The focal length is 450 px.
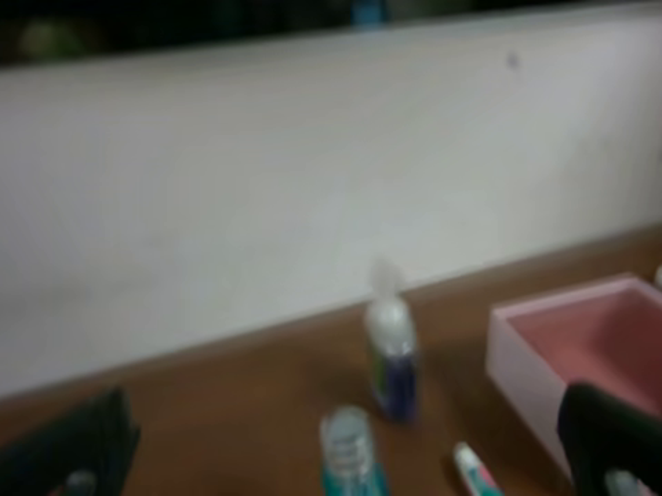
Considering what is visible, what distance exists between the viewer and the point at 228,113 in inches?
21.90

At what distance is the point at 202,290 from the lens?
63.1 centimetres

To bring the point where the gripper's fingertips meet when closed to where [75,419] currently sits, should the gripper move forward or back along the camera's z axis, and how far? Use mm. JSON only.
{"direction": "back", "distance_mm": 17}

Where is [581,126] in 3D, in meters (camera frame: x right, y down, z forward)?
(0.397, -0.194, 0.689)

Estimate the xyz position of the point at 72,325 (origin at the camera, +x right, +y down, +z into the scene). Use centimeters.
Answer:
(-34.1, 10.3, 60.3)

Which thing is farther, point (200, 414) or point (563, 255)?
point (563, 255)

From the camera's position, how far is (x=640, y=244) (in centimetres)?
81.7

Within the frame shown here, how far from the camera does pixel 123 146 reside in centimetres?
54.1

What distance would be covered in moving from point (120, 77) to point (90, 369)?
1.288 feet

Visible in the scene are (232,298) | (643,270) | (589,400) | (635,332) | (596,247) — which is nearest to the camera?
(589,400)

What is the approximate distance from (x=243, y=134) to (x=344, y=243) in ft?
0.685

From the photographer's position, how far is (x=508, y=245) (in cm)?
74.1

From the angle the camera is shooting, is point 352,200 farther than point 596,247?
No

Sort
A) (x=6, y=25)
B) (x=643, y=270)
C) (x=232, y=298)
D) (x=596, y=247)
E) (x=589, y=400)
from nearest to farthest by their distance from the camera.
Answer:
(x=589, y=400)
(x=6, y=25)
(x=232, y=298)
(x=643, y=270)
(x=596, y=247)

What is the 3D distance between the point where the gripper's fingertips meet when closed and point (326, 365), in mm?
525

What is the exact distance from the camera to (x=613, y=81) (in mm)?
674

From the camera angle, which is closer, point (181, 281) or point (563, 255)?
point (181, 281)

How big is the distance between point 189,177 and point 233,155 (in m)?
0.062

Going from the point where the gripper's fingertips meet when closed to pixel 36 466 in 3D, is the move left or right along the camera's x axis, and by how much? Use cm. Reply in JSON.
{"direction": "left", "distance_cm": 4.7}

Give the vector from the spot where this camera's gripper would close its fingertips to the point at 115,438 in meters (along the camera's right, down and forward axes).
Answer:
(-0.046, 0.004, -0.006)

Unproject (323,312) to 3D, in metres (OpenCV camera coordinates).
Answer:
(-0.011, 0.099, 0.694)

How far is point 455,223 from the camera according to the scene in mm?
698

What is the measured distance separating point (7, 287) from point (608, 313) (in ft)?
2.423

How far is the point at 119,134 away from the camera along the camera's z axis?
0.535 meters

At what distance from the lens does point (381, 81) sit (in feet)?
1.927

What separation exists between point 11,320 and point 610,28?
0.920 meters

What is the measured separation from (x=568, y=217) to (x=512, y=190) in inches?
5.31
